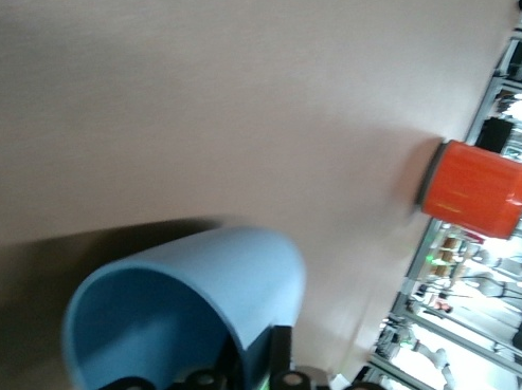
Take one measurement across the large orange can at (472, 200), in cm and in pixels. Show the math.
Physical size ≈ 17.1 cm
Endpoints: (463, 228), (491, 152)
Size in the image = √((491 − 463)² + (228 − 152)²) = 81 px
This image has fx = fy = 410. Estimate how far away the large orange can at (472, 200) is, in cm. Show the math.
Depth = focal length × physical size / size in the image = 410 × 17.1 / 81 = 86.6 cm
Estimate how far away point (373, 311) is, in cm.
102.2
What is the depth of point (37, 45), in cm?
11.3
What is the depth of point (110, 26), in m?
0.130
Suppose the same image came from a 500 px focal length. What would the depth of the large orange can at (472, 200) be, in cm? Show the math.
Depth = focal length × physical size / size in the image = 500 × 17.1 / 81 = 105.6 cm
